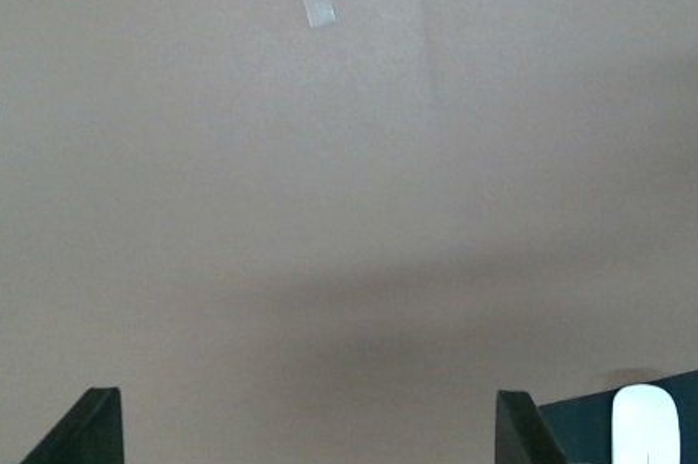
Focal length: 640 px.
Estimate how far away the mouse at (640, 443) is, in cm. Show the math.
Actual span ≈ 5.9 cm
Edge pixels: (612, 443), (680, 443)
Apparent span = 680 - 612 = 68 px
Depth = focal length · actual span / apparent span = 640 · 5.9 / 68 = 55.5 cm
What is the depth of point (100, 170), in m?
0.606
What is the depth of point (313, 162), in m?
0.587
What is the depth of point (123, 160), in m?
0.603
